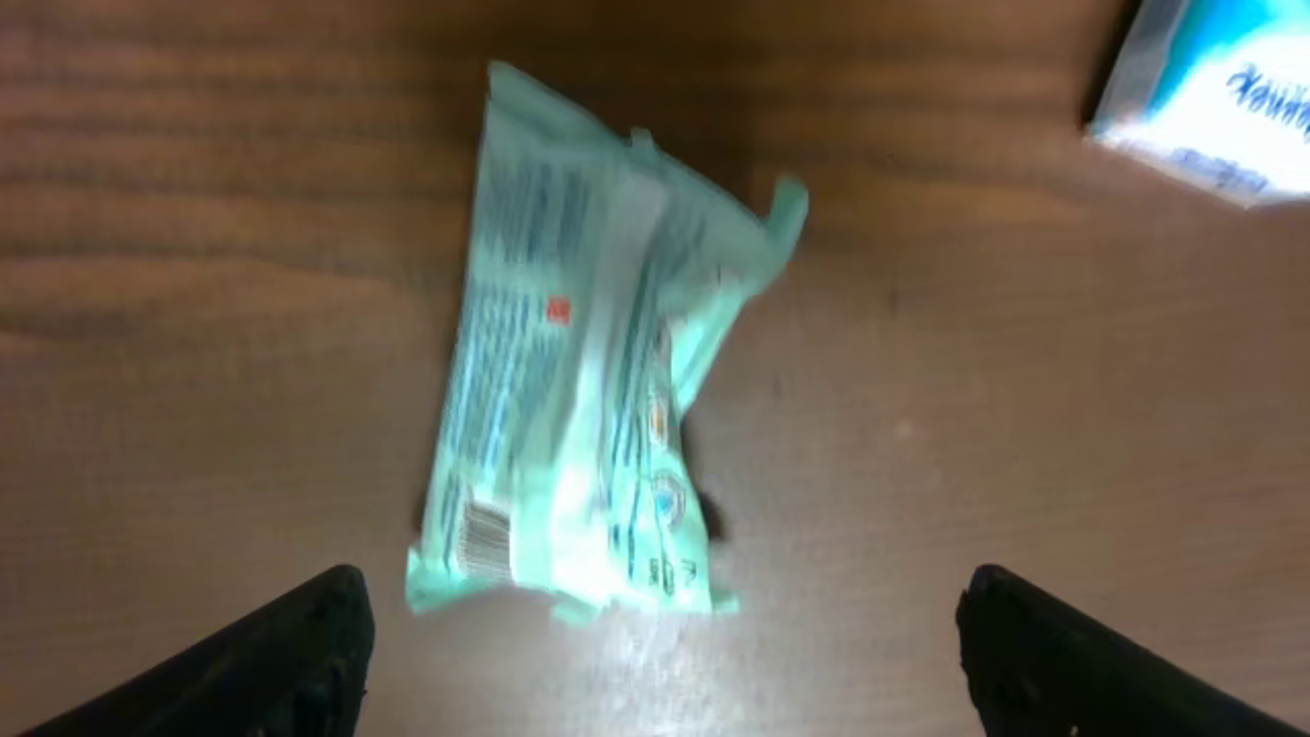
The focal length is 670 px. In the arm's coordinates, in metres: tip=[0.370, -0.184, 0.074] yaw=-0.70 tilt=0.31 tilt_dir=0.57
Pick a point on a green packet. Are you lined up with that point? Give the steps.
Green packet: at (621, 256)
Where the gripper would land: (632, 477)
Error right in the picture ≈ -0.003 m
Error up in the picture ≈ 0.049 m
Picture right, in the arm's axes = (cos(yaw), sin(yaw)) = (cos(-0.70), sin(-0.70)) = (0.765, -0.644)
Picture up, in the arm's axes = (-sin(yaw), cos(yaw)) = (0.644, 0.765)
Move = error right * picture right + error up * picture up = -0.003 * (0.765, -0.644) + 0.049 * (0.644, 0.765) = (0.029, 0.039) m
New position = tip + move = (0.370, -0.184) + (0.029, 0.039) = (0.399, -0.145) m
Distance to move = sqrt(0.029^2 + 0.039^2) = 0.049 m
Lined up (within 0.02 m)? 0.049 >= 0.02, so no
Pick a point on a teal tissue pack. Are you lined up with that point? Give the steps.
Teal tissue pack: at (1202, 111)
Where the gripper would land: (632, 477)
Error right in the picture ≈ 0.123 m
Error up in the picture ≈ 0.082 m
Picture right, in the arm's axes = (cos(yaw), sin(yaw)) = (cos(-0.70), sin(-0.70)) = (0.765, -0.644)
Picture up, in the arm's axes = (-sin(yaw), cos(yaw)) = (0.644, 0.765)
Move = error right * picture right + error up * picture up = 0.123 * (0.765, -0.644) + 0.082 * (0.644, 0.765) = (0.147, -0.016) m
New position = tip + move = (0.370, -0.184) + (0.147, -0.016) = (0.517, -0.200) m
Distance to move = sqrt(0.147^2 + (-0.016)^2) = 0.148 m
Lined up (within 0.02 m)? 0.148 >= 0.02, so no
